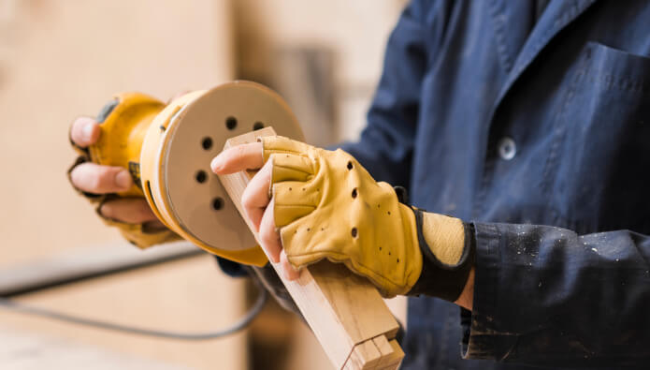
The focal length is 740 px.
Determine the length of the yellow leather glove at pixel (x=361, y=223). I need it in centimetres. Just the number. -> 15.9
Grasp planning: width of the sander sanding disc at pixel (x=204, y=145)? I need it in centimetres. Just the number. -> 12.0
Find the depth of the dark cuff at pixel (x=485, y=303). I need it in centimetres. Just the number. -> 53.1
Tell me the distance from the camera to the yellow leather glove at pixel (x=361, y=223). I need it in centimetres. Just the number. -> 48.2
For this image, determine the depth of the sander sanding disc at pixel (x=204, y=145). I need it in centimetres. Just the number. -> 55.2
